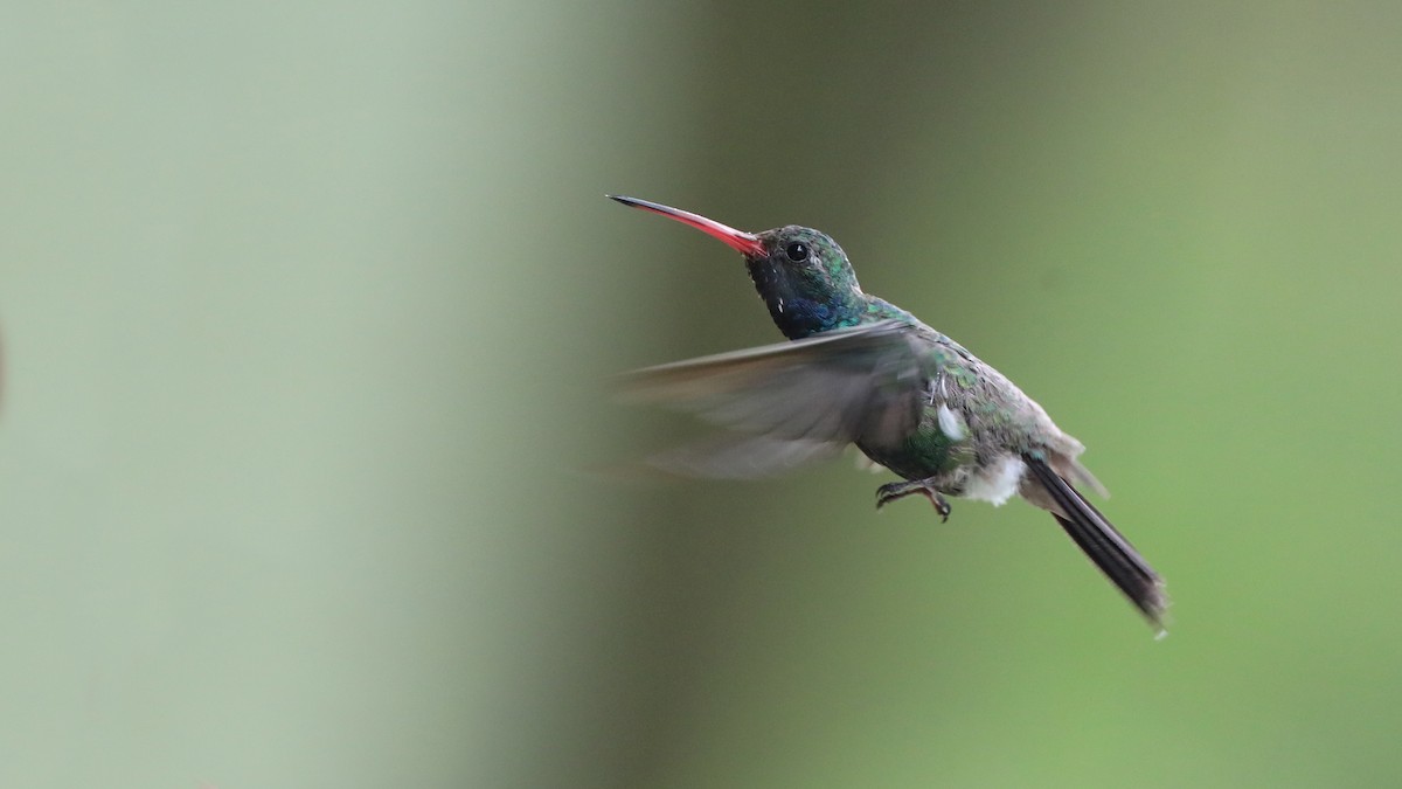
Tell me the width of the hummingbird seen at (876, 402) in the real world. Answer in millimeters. Something like 21 mm.
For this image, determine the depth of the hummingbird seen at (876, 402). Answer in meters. 0.217 m or so.
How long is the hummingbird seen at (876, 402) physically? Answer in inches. Looks like 3.4 in.
